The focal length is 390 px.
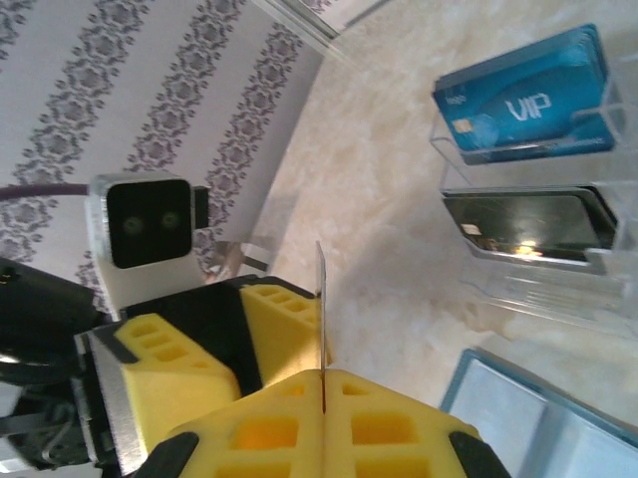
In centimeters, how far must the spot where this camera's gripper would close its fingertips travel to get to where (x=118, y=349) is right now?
8.7

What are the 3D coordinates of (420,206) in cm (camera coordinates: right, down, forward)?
(9.8, -3.5, 38.0)

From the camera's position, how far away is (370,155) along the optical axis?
0.488 m

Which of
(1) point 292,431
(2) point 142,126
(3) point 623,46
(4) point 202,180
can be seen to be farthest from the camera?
(4) point 202,180

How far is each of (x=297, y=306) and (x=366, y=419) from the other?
0.372 ft

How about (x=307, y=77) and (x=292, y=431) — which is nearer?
(x=292, y=431)

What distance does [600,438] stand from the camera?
196 millimetres

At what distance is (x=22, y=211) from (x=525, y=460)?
0.711 m

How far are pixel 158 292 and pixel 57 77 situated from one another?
596 mm

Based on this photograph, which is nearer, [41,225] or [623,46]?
[623,46]

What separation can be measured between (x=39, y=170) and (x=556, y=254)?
700mm

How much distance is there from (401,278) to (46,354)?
10.79 inches

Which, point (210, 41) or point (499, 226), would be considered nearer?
point (499, 226)

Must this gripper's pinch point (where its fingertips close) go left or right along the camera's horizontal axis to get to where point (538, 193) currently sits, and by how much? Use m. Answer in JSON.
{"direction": "right", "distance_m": 0.110}

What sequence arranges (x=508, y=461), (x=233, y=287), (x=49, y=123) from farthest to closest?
(x=49, y=123) → (x=508, y=461) → (x=233, y=287)

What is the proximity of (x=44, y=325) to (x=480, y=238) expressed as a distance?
26.8cm

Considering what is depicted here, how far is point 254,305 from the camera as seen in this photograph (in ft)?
0.615

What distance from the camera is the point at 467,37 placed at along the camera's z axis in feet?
1.366

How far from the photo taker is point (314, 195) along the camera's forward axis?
1.887ft

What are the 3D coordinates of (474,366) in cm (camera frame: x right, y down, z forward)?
(10.7, 8.5, 26.9)

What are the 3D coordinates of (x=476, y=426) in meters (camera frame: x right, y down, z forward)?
(0.101, 0.118, 0.250)

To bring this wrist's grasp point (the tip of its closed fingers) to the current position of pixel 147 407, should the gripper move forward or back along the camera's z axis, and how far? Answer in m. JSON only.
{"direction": "forward", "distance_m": 0.033}

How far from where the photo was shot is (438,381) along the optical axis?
11.51 inches

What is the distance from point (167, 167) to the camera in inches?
27.50

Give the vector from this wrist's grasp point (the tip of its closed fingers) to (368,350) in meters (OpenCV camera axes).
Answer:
(0.045, 0.064, 0.272)

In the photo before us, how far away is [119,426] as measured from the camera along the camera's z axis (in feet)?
0.470

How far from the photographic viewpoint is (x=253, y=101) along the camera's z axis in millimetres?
761
